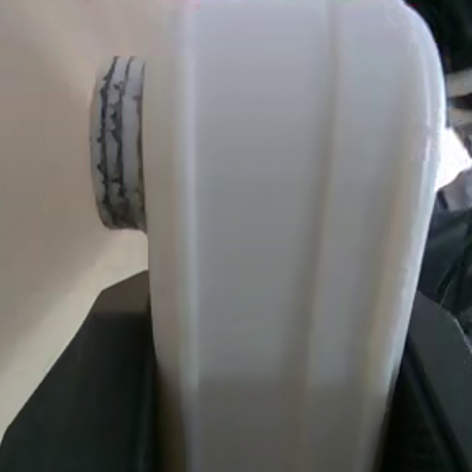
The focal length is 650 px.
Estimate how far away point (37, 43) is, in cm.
22.1
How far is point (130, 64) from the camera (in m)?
0.07
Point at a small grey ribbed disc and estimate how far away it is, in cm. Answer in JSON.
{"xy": [115, 142], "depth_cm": 6.4}
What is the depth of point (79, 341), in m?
0.07
